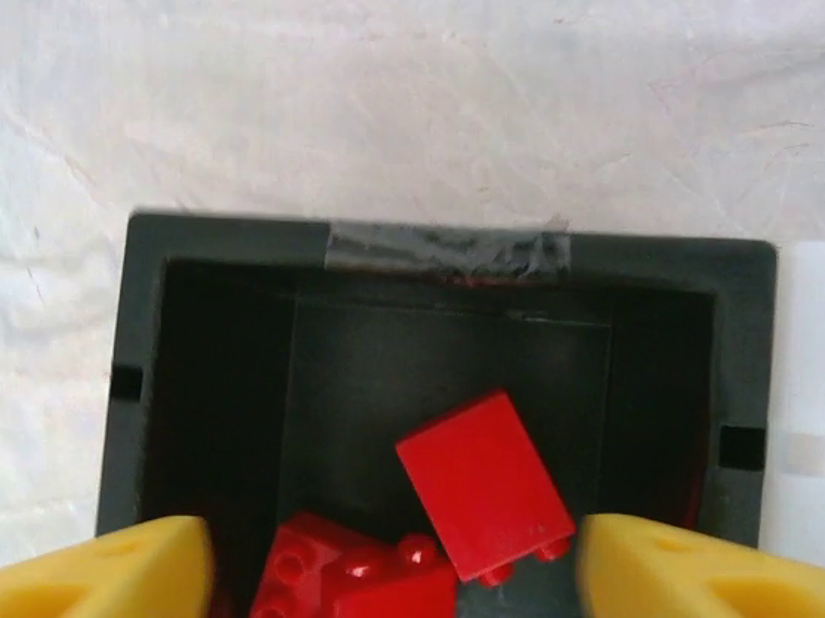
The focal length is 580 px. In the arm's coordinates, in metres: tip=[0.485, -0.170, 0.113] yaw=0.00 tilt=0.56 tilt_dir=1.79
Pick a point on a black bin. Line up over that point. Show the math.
Black bin: pixel (148, 342)
Going straight down, the gripper lands at: (421, 485)
Offset right in the image ≈ -0.049 m
Offset up in the image ≈ 0.035 m
Image right, in the arm's axes = (cos(yaw), sin(yaw)) = (cos(0.00), sin(0.00)) = (1.000, 0.000)
Image up, in the arm's axes = (-sin(yaw), cos(yaw)) = (0.000, 1.000)
Move = offset right · image right + offset up · image up = -0.049 · (1.000, 0.000) + 0.035 · (0.000, 1.000) = (-0.049, 0.035) m
Target = tip + move = (0.485, -0.170) + (-0.049, 0.035) = (0.436, -0.135) m
Distance to move = √((-0.049)² + 0.035²) = 0.060 m
Lined up already (within 0.02 m)? 0.060 ≥ 0.02, so no
